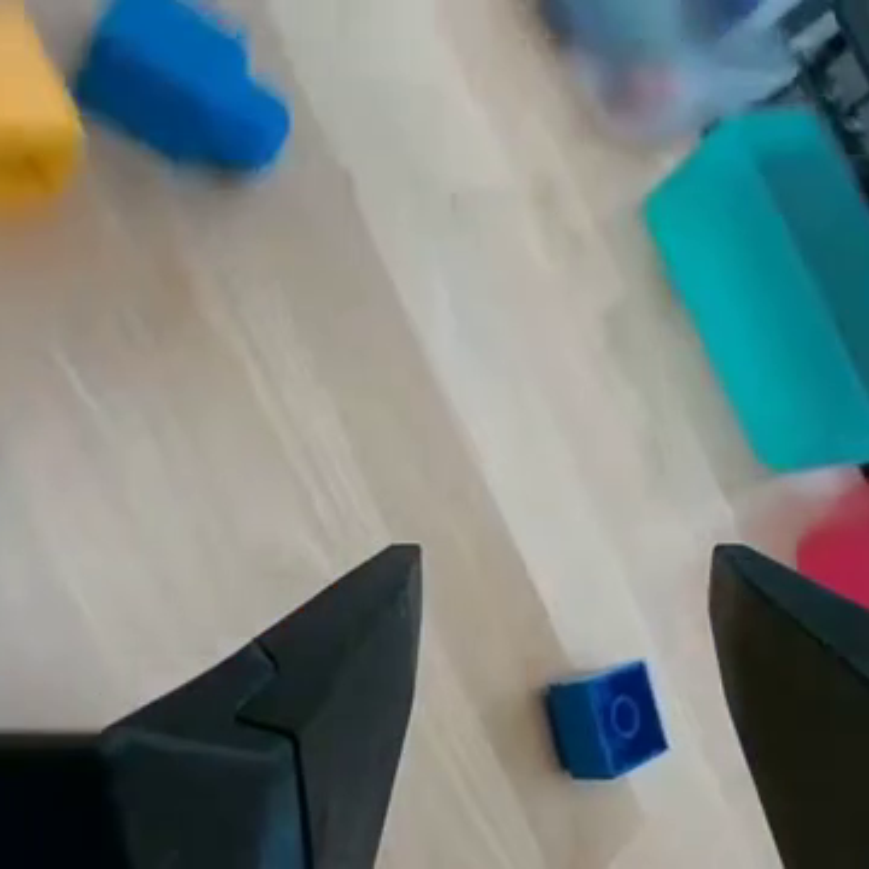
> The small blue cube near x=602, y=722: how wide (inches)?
around 1.5 inches
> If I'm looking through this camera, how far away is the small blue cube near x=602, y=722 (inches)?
around 10.0 inches
